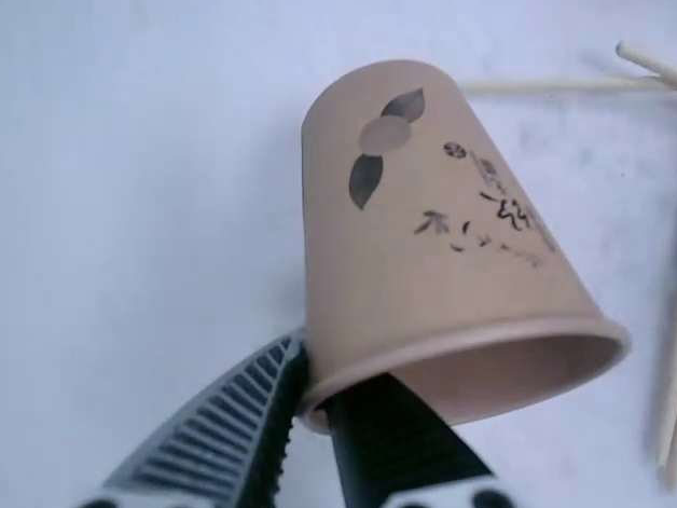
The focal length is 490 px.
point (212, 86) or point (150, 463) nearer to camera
Of point (212, 86) and point (150, 463), the shallower in depth is point (150, 463).
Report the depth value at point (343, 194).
The range from the camera to point (343, 194) is 5.1 inches.
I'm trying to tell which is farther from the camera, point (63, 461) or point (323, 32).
Measured from the camera, the farther of point (63, 461) and point (323, 32) is point (63, 461).
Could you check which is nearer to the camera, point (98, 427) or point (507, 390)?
Weighing point (98, 427) against point (507, 390) for camera distance, the nearer is point (507, 390).
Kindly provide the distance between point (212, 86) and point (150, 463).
The Euclidean distance from point (212, 86) to point (150, 463) measures 7.1 inches.
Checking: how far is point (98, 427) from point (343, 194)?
The actual distance between point (98, 427) and point (343, 194) is close to 8.1 inches.
